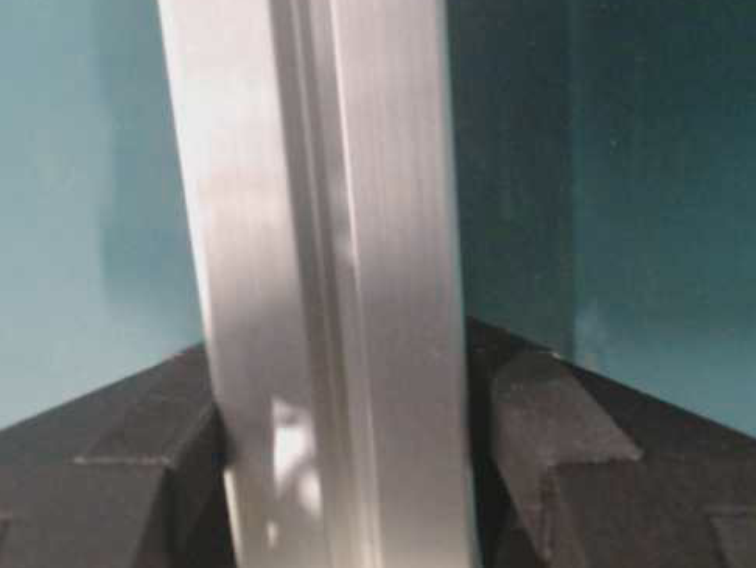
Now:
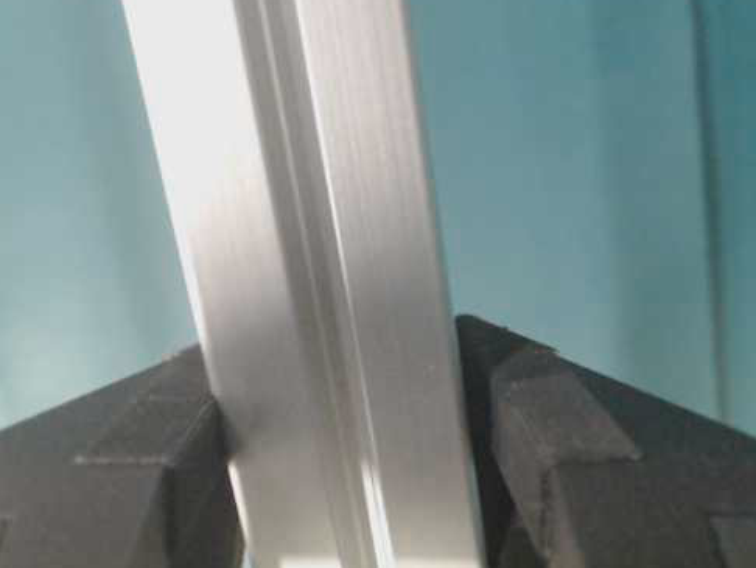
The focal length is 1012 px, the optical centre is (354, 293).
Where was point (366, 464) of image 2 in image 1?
moved
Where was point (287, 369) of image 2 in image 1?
moved
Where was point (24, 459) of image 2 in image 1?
on the gripper
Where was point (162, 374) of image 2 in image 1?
on the gripper
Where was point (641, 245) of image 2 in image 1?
out of view
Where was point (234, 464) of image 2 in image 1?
moved
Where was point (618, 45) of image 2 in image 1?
out of view
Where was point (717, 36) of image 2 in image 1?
out of view
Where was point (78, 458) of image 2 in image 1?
on the gripper
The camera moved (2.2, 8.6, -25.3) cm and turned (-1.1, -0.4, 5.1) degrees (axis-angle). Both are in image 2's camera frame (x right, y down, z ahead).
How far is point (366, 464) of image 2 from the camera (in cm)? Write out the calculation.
Match in image 1: it moved, so can't triangulate
Depth ≈ 12.1 cm
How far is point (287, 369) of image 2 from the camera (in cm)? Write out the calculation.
Match in image 1: it moved, so can't triangulate
Depth ≈ 11.5 cm
